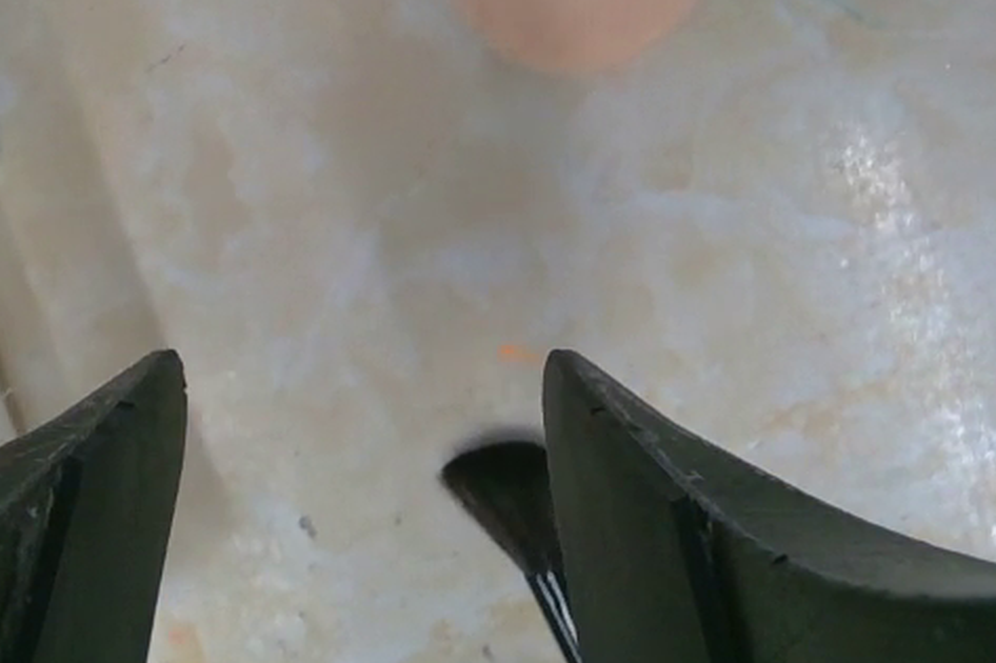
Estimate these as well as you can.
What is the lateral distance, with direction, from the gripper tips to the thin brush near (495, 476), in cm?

Right: 3.0cm

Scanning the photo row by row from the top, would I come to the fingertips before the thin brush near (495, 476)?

Yes

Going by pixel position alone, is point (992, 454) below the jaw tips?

Yes

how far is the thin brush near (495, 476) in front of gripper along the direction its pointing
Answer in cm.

1.7cm

